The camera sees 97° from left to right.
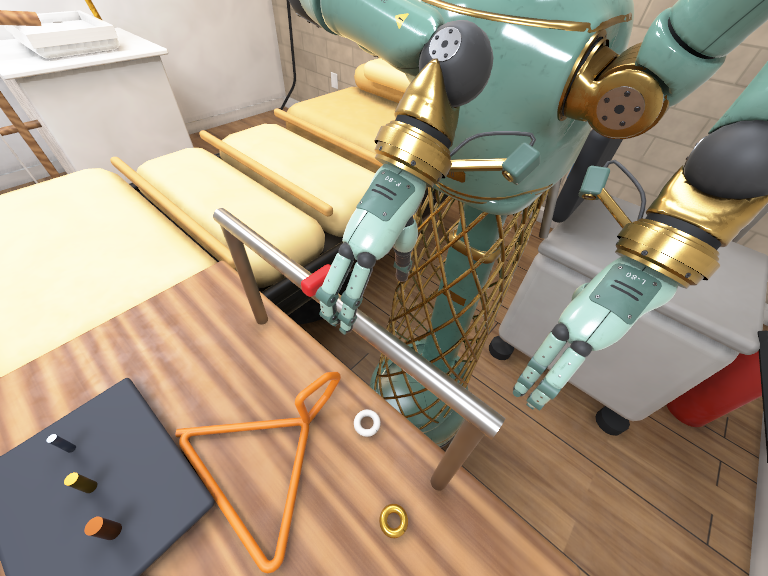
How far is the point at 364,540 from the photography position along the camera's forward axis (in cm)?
49.5

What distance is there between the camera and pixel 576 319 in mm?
263

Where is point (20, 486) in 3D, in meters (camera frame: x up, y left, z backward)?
(-0.291, 0.533, -0.495)

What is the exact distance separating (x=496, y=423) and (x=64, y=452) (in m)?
0.653

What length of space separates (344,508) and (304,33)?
362.4cm

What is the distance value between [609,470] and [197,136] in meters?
3.723

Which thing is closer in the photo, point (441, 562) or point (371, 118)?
point (441, 562)

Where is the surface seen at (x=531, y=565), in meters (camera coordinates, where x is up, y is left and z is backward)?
(-0.398, -0.212, -0.485)

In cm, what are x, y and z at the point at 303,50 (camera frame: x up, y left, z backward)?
(217.5, 73.7, -309.3)

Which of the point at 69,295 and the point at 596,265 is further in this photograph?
the point at 596,265

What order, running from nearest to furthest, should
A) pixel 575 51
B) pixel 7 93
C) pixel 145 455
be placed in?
pixel 575 51 → pixel 145 455 → pixel 7 93

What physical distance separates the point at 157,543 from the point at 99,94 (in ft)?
8.141

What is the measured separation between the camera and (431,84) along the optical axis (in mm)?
242

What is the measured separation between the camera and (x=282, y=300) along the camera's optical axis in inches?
44.62

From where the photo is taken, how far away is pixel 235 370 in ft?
2.191

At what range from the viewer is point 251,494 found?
527mm

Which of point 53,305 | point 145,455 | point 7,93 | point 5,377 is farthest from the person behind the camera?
point 7,93

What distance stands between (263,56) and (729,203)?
393.6 cm

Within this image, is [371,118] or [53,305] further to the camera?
[371,118]

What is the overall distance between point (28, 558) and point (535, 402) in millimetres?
665

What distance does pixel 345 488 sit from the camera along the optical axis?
539 mm

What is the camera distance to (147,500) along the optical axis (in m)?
0.491

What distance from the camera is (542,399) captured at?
0.280 meters
